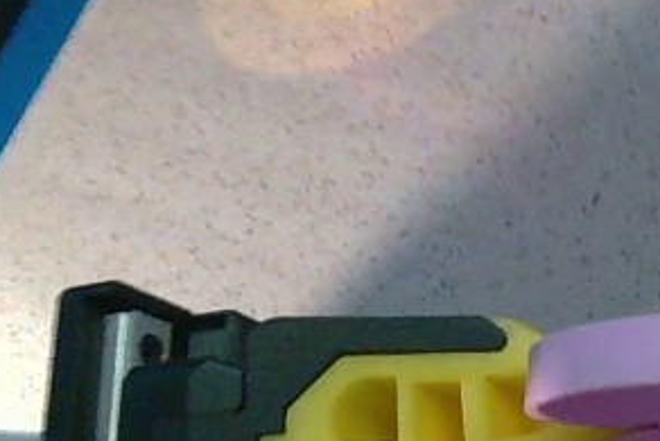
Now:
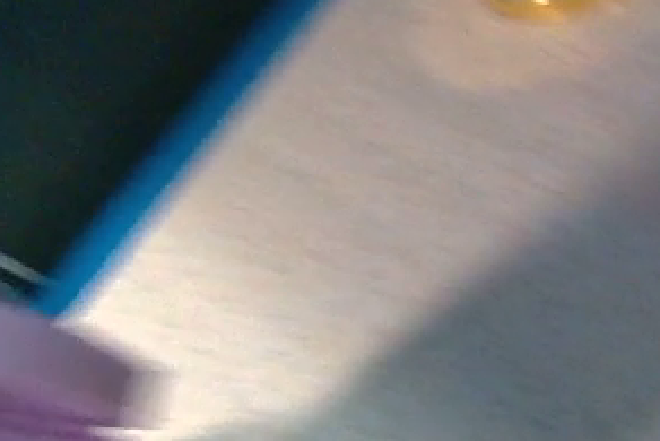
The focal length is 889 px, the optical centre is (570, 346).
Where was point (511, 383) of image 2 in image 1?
hidden
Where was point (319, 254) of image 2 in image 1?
[160, 279]
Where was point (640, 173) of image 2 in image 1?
[507, 133]
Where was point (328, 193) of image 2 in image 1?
[151, 211]
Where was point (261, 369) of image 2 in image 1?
hidden
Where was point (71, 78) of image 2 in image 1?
out of view
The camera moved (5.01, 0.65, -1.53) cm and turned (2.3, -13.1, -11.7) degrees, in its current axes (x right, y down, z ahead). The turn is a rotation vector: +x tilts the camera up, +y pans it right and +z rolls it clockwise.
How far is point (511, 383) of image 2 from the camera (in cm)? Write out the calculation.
Same point in image 1: hidden, so can't triangulate
Depth by eye ≈ 40.7 cm
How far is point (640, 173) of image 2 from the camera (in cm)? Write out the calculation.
Same point in image 1: (507, 133)
Lens distortion: small
Without the rotation = (507, 133) rotated by (-2.3, 13.1, 11.7) degrees = (751, 180)
Shift in x = 751 − 640 = 111 px
Pixels from centre = 751 − 570 = 181 px
Depth = (focal length × move right − pixels from centre × move ahead) ÷ shift = (889 × 5.01 − 181 × (-1.53)) ÷ 111 = (4453.89 − (-276.93)) ÷ 111 = 4730.82 ÷ 111 = 42.6 cm
